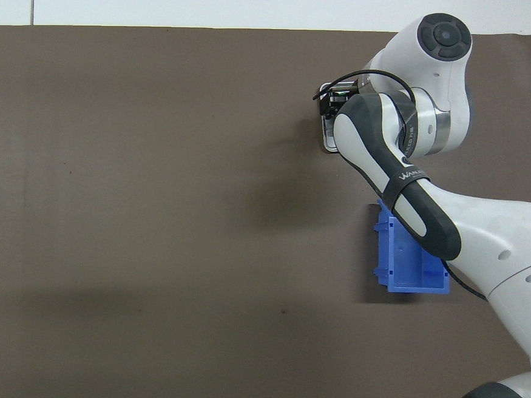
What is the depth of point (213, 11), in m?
0.889
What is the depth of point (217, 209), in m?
0.851
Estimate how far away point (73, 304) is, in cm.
83.9
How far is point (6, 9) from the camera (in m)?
0.888
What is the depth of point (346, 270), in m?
0.843
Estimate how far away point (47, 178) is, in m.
0.852
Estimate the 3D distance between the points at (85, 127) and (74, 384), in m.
0.523
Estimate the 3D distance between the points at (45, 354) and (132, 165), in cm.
41.3
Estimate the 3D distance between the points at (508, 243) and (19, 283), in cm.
80.9
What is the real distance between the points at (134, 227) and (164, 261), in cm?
9.2
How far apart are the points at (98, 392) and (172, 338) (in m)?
0.177
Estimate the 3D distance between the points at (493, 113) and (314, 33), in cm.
41.4
